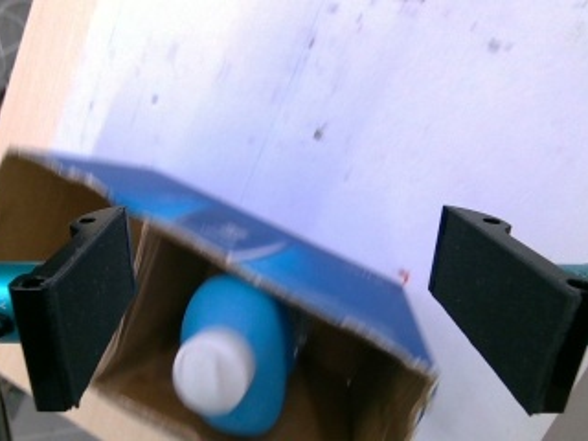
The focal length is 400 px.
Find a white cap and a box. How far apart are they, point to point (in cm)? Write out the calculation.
White cap: at (214, 368), depth ≈ 15.9 cm
Box: at (346, 410), depth ≈ 29.2 cm
Offset in the image plane ≈ 11.8 cm
Depth offset = 29.2 − 15.9 = 13.3 cm
Distance = √(offset in the image plane² + depth offset²) = √(11.8² + 13.3²) = 17.8 cm
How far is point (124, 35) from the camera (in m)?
0.375
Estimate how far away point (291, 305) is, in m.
0.208
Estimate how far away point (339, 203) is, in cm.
33.4
